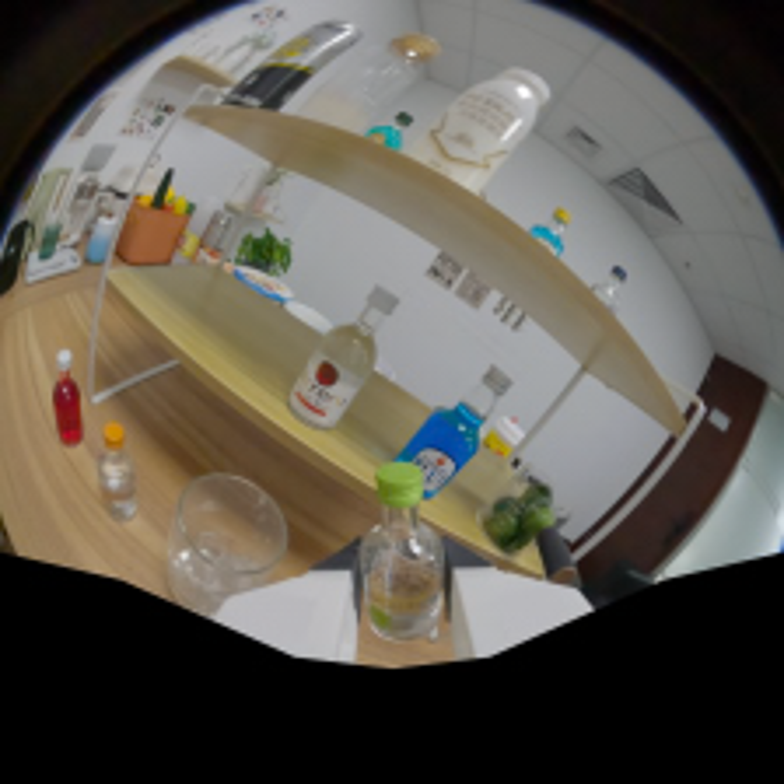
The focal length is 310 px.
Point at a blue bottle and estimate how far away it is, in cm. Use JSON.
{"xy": [446, 439], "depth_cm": 18.6}
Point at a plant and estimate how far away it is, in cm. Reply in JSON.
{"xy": [267, 253], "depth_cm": 121.4}
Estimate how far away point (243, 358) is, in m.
0.211
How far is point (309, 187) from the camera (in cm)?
156.8
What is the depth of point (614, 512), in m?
2.176
